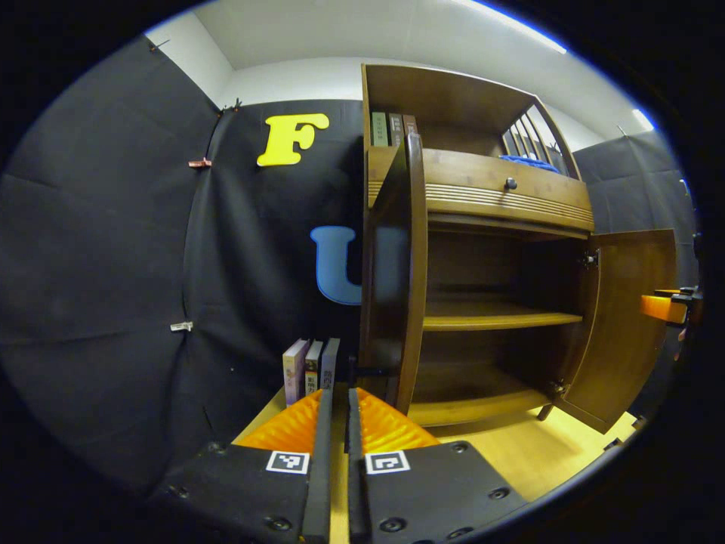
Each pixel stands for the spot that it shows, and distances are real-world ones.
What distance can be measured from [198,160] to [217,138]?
6.73 inches

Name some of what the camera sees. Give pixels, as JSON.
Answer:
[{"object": "wooden floor", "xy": [537, 453]}]

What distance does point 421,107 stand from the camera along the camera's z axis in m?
0.682

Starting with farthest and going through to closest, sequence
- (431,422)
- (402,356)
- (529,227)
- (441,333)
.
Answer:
(441,333)
(431,422)
(529,227)
(402,356)

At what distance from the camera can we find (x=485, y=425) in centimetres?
47.6

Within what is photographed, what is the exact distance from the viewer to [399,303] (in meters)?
0.167

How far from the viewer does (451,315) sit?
19.65 inches

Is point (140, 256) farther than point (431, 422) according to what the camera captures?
Yes

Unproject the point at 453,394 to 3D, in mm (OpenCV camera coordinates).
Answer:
(275, 398, 588)

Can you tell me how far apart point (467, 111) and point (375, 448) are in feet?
3.411

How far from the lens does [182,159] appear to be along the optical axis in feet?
2.060

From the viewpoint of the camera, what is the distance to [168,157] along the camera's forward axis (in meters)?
0.552

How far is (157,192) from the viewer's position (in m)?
0.539

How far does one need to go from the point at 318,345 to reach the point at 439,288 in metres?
0.434

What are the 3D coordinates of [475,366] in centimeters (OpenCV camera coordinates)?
(42.8, 39.3, 76.7)

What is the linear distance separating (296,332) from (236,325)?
0.239 meters

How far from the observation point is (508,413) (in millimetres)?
438

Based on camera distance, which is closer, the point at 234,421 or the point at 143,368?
the point at 143,368
